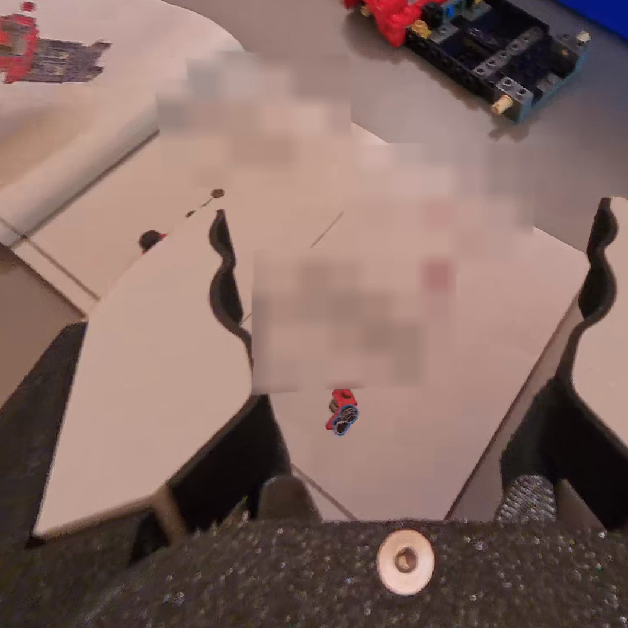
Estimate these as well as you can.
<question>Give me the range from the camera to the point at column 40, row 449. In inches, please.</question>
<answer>About 3.1in</answer>
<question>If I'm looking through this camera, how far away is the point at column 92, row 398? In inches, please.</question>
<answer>About 3.3in</answer>
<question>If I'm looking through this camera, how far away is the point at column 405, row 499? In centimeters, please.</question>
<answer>About 15.8cm</answer>
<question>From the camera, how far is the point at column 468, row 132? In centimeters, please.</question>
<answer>About 19.5cm</answer>
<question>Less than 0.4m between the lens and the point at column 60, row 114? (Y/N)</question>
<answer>Y</answer>
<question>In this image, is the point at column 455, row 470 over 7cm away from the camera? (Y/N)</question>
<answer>Y</answer>
